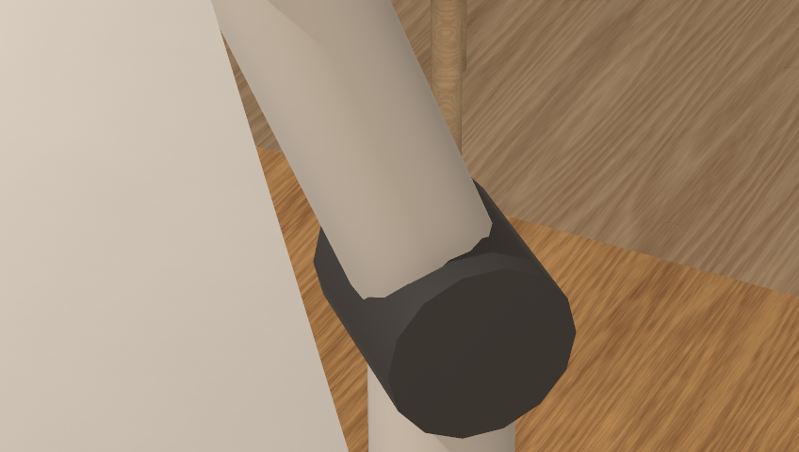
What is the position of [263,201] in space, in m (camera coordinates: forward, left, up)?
(0.646, 0.031, 0.006)

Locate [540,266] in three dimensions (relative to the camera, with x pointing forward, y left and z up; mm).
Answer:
(1109, -56, -16)

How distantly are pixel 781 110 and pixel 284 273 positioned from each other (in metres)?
2.27

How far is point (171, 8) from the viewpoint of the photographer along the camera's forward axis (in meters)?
0.72

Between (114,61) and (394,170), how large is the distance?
360mm

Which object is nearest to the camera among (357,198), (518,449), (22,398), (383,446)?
(22,398)

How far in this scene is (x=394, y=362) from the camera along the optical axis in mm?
1085

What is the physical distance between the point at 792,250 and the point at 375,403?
1.54 metres

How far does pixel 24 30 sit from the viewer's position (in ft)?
2.34

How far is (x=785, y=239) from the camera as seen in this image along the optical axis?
104.57 inches

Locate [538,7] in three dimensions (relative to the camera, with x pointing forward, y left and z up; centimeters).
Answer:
(303.5, -15.1, 23.8)

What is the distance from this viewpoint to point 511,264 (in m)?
1.09

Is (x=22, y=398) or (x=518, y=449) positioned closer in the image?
(x=22, y=398)

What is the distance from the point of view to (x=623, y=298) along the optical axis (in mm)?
1468

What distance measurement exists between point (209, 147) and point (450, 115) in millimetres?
1837

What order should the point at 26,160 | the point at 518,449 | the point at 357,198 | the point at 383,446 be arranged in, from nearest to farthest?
1. the point at 26,160
2. the point at 357,198
3. the point at 383,446
4. the point at 518,449

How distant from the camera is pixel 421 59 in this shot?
9.652ft

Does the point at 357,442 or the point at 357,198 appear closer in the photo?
the point at 357,198

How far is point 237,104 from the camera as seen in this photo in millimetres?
682

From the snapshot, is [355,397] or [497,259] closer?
[497,259]

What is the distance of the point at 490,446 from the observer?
1147 millimetres

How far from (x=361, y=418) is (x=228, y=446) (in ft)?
2.67

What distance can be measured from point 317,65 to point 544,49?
1.96 m
